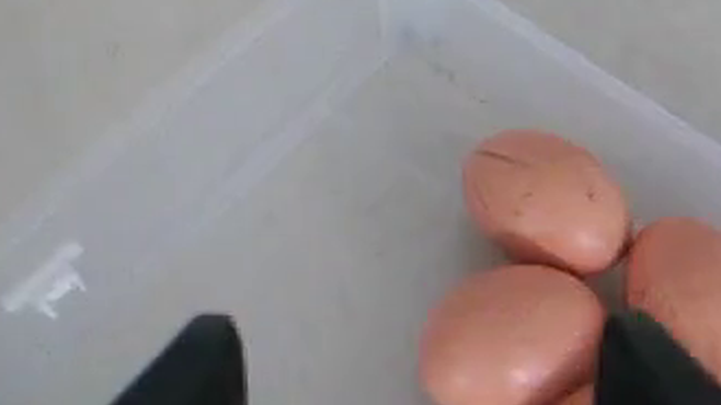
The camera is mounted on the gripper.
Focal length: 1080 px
How far forward until the jaws are level with the brown egg at [542, 195]? Use cm. Tell me briefly. -> Approximately 20.4 centimeters.
Figure out whether the brown egg at [542, 195] lies left or right of the hand. Answer in a sentence. -> That's right.
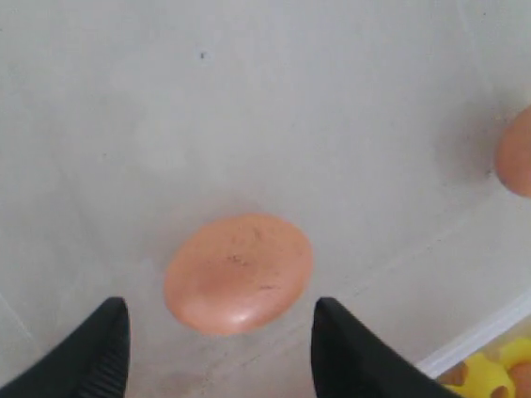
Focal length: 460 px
How far forward until the jaws are level with the brown egg at [513, 155]? Use cm. Tell me briefly. -> Approximately 8.1 centimeters.
Figure out whether the brown egg at [513, 155] lies left or right of the hand. Answer in a sentence. -> That's right.
